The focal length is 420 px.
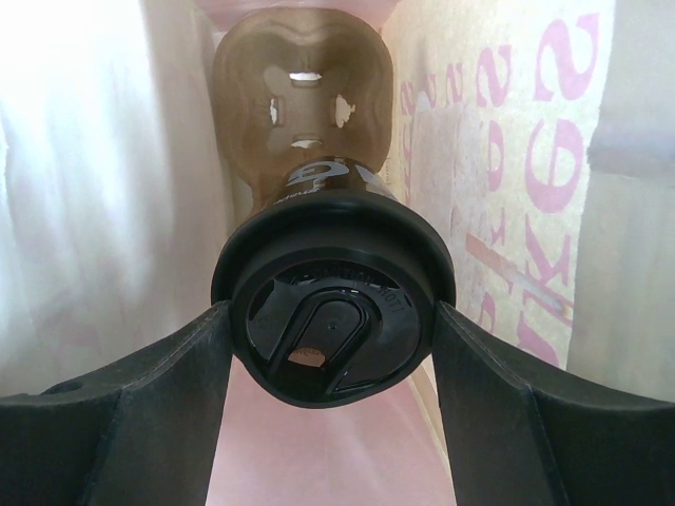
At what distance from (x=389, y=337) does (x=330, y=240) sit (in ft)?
0.133

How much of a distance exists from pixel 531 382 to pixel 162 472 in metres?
0.076

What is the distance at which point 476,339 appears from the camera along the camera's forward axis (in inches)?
4.13

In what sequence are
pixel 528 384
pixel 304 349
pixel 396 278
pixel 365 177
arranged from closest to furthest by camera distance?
pixel 528 384, pixel 396 278, pixel 304 349, pixel 365 177

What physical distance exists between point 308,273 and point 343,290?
1.3 centimetres

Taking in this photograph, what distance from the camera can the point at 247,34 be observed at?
0.710 ft

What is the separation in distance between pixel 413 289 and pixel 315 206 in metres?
0.041

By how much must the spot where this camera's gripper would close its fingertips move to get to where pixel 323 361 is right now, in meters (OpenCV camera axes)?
(-0.004, 0.019, 0.002)

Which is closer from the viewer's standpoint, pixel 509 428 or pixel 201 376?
pixel 509 428

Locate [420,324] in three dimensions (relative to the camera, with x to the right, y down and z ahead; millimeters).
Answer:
(27, 22, 136)

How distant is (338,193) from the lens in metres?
0.135

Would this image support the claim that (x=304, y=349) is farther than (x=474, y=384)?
Yes

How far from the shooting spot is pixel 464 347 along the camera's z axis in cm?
10.7

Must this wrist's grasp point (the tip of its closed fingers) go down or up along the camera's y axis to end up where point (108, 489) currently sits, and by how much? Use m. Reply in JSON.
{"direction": "down", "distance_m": 0.019}

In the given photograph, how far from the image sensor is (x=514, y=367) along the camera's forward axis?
8.7cm

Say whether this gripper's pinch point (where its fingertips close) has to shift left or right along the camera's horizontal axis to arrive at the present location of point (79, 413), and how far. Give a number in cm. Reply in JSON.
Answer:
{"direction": "left", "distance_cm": 3.5}

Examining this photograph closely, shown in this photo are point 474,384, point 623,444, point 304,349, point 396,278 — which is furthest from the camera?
point 304,349

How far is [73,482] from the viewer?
0.060 metres

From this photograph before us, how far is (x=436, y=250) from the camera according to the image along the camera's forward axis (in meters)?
0.136

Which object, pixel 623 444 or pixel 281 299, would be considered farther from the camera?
pixel 281 299

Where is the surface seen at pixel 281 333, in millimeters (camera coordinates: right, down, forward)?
(-20, 26, 144)

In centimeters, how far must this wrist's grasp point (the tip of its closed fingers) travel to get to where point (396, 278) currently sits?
3.1

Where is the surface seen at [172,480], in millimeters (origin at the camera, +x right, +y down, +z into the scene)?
(-36, 48, 89)

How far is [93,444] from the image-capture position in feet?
0.200

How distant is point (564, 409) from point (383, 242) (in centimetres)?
7.7

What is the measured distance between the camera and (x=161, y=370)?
0.085 metres

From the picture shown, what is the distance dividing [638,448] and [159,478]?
83mm
